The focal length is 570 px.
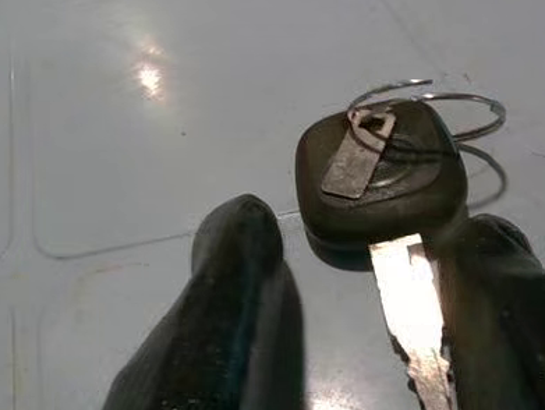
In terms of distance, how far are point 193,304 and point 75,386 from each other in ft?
0.135

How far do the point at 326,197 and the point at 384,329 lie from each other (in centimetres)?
3.1

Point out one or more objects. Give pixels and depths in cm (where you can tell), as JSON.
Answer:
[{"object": "key", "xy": [396, 215], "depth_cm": 11.4}, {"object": "thin wire ring", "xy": [502, 115]}]

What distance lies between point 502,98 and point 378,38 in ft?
0.134

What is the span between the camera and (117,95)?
0.159 metres

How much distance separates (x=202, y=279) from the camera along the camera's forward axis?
8.7 cm

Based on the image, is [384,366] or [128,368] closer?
[128,368]

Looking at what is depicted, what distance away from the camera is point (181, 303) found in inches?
3.19

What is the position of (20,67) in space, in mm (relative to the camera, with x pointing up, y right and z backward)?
(40, -73, -175)

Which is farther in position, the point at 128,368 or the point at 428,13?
the point at 428,13

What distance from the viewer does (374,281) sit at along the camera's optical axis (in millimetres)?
109

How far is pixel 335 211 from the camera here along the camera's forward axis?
4.57 inches

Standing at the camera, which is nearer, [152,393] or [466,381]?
[152,393]

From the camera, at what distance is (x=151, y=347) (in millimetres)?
71

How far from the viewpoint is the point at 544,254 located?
0.105 meters

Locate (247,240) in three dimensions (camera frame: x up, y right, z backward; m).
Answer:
(-0.006, -0.004, -0.099)

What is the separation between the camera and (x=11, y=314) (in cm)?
11.8

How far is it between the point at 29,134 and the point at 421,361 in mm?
115
